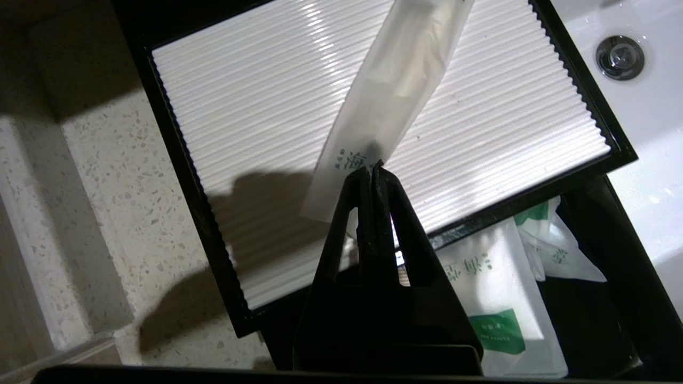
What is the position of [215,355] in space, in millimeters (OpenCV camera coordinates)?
(-81, 103, 224)

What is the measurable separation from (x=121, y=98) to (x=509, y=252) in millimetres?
281

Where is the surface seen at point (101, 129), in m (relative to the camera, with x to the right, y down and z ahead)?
(-0.172, -0.048, 0.248)

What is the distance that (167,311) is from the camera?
0.747 ft

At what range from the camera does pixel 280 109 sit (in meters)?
0.19

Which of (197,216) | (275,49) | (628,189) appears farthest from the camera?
(628,189)

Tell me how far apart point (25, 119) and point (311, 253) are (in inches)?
8.23

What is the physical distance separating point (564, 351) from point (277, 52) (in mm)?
252

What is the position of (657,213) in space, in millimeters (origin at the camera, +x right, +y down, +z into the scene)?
(351, 18, 382)

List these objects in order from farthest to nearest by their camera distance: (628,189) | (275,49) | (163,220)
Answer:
1. (628,189)
2. (163,220)
3. (275,49)

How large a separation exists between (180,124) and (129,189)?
91 mm

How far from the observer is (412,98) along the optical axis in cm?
18.5

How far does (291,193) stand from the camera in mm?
177

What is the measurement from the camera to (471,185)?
0.582ft

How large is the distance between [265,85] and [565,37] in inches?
6.59

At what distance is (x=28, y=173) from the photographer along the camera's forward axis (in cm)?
20.2

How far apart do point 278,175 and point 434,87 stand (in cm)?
9.6

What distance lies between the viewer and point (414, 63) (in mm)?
188

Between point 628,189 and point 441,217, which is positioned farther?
point 628,189

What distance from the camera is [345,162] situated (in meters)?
0.17

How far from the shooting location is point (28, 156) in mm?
207

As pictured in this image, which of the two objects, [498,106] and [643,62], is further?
[643,62]
